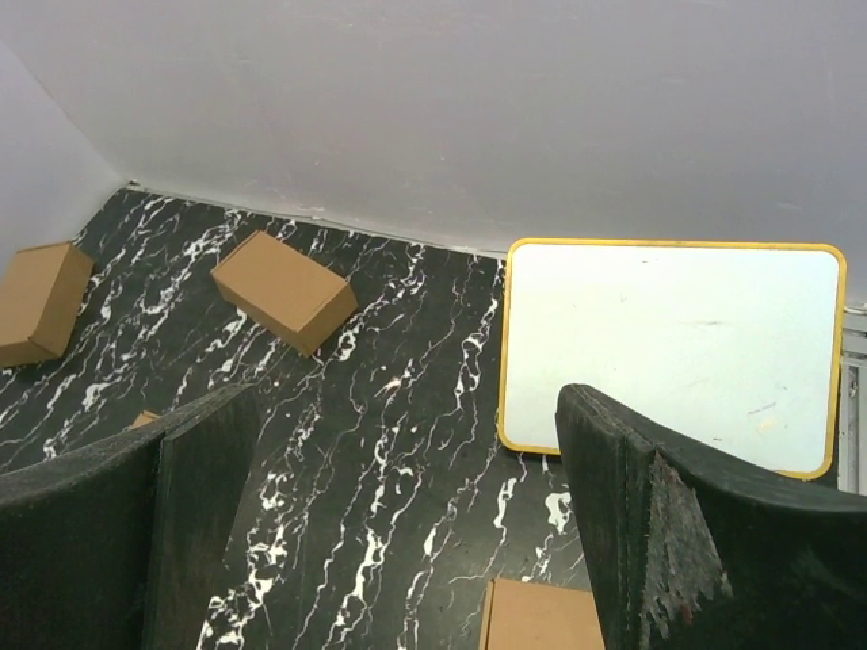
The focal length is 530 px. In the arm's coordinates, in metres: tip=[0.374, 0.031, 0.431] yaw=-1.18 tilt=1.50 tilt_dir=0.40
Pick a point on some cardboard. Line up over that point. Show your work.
Cardboard: at (524, 615)
Where the gripper would land: (500, 602)
Offset right in the image ≈ 0.019 m
Offset up in the image ≈ -0.011 m
Image right, in the arm's axes = (cos(yaw), sin(yaw)) = (cos(-1.18), sin(-1.18)) = (0.381, -0.925)
Image up, in the arm's axes = (-sin(yaw), cos(yaw)) = (0.925, 0.381)
Move = offset right × image right + offset up × image up = 0.019 × (0.381, -0.925) + (-0.011) × (0.925, 0.381) = (-0.003, -0.022) m
New position = tip + move = (0.374, 0.031) + (-0.003, -0.022) = (0.371, 0.009) m
Distance to move = √((-0.003)² + (-0.022)²) = 0.022 m
Lined up already (within 0.02 m)? 0.022 ≥ 0.02, so no
